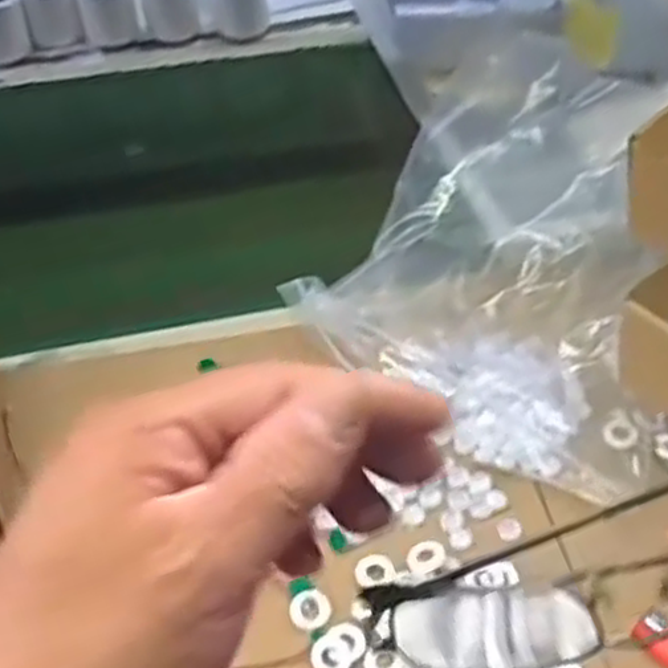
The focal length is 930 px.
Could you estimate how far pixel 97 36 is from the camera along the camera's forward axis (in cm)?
104.2

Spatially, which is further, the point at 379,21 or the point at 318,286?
the point at 379,21

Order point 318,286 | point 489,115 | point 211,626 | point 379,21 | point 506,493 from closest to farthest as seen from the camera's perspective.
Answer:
point 211,626, point 506,493, point 318,286, point 489,115, point 379,21

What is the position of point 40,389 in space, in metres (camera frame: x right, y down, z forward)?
(-0.208, 0.040, 0.677)

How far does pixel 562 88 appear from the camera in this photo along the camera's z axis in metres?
0.74

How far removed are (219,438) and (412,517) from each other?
14.19 inches

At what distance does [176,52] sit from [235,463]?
2.943 feet

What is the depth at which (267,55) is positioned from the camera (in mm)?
1046

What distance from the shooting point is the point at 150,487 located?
222mm

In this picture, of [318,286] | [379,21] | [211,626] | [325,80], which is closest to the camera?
[211,626]

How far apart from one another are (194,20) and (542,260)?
53.9 centimetres

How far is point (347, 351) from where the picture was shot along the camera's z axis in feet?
2.15

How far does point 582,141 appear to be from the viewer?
805 millimetres

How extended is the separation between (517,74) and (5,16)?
0.56m

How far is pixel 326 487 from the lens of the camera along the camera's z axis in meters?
0.22

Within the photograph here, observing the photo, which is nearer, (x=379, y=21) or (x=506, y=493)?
(x=506, y=493)

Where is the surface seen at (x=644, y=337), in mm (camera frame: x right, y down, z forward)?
(192, 2, 567)

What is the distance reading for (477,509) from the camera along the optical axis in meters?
0.58

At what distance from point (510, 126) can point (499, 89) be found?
0.03 m

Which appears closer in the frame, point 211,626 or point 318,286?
point 211,626

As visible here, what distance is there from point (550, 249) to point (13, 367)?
40.5 centimetres

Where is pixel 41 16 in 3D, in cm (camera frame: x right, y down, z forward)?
(-30.1, -32.7, 102.4)

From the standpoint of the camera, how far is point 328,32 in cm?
105.0
